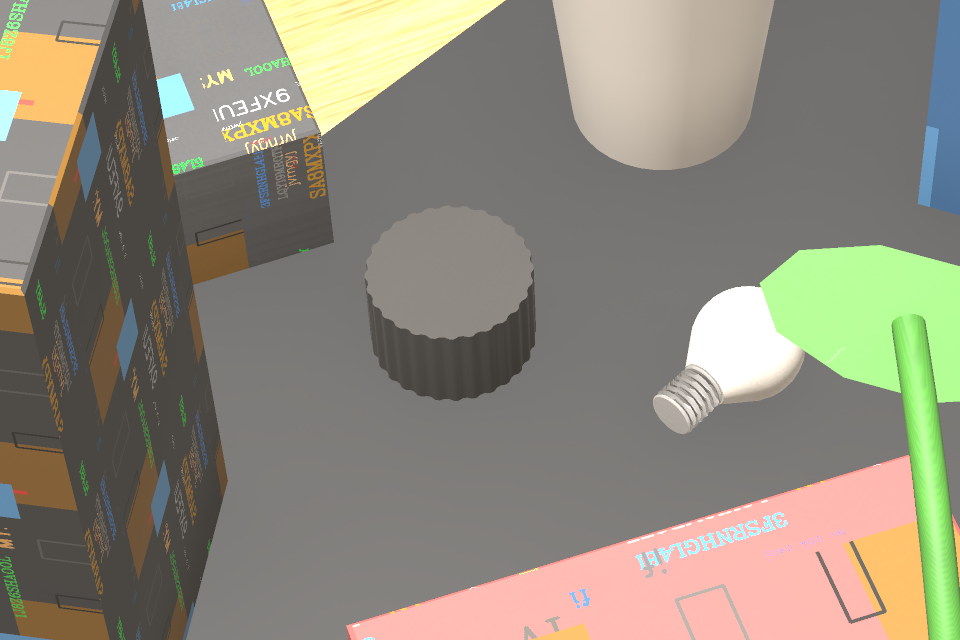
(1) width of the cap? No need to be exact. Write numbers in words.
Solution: Forty millimetres
